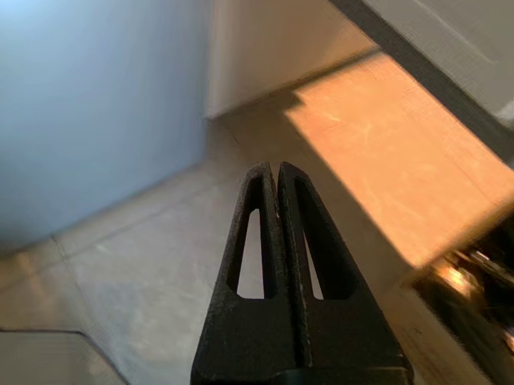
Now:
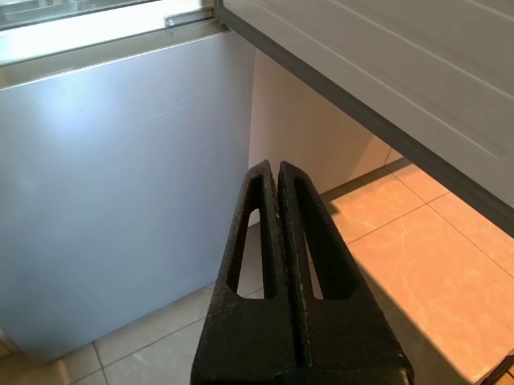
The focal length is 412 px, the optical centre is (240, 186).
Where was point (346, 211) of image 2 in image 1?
[311, 103]
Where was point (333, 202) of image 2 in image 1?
[297, 92]
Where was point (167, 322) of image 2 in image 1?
[127, 214]
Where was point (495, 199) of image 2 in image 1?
[479, 108]
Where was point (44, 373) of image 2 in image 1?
[5, 264]
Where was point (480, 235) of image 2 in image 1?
[440, 131]
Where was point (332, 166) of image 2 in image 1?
[299, 55]
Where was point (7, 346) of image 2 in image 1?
out of view
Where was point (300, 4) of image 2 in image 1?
out of view
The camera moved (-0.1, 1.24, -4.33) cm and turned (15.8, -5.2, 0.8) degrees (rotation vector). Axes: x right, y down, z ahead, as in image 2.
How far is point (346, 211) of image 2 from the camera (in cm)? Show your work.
In image 1: (311, 103)
Lens distortion: small
Without the rotation = (311, 103) rotated by (-15.8, 5.2, -0.8) degrees = (348, 216)
Shift in y = 216 - 211 = 5 px, too small to triangulate
Estimated depth ~ 144.1 cm
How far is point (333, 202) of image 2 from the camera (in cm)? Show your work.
In image 1: (297, 92)
Lens distortion: small
Without the rotation = (297, 92) rotated by (-15.8, 5.2, -0.8) degrees = (334, 206)
Shift in y = 206 - 202 = 4 px, too small to triangulate
Estimated depth ~ 145.9 cm
